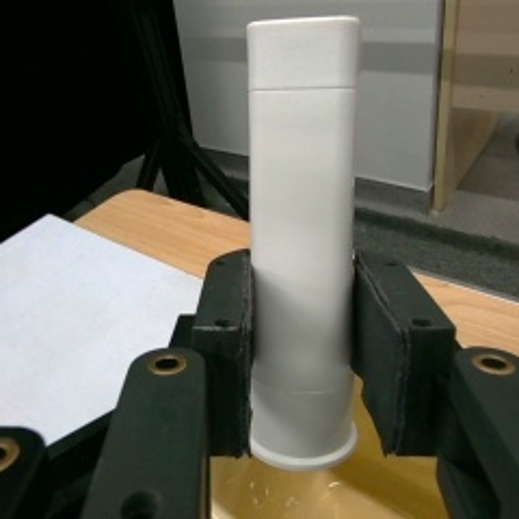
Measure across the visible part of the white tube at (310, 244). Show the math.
Physical size ≈ 1.9 cm
Edges: (251, 244), (351, 244)
Size in the image = 351 − 251 = 100 px
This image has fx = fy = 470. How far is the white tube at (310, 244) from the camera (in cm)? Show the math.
Distance = focal length × physical size / size in the image = 470 × 1.9 / 100 = 8.9 cm
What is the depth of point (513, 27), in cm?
101.3
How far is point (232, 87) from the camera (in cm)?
152.5
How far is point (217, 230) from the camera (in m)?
0.439
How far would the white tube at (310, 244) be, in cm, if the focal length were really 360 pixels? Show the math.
Distance = focal length × physical size / size in the image = 360 × 1.9 / 100 = 6.8 cm
